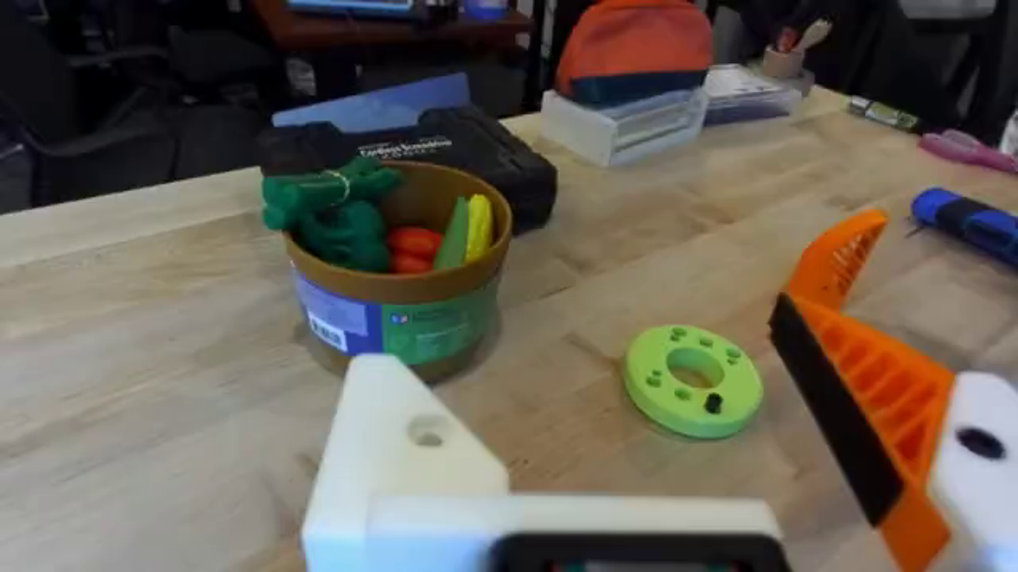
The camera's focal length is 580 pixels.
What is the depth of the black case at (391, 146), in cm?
53.4
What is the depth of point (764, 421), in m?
0.38
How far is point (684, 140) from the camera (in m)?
0.73
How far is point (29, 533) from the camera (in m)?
0.28
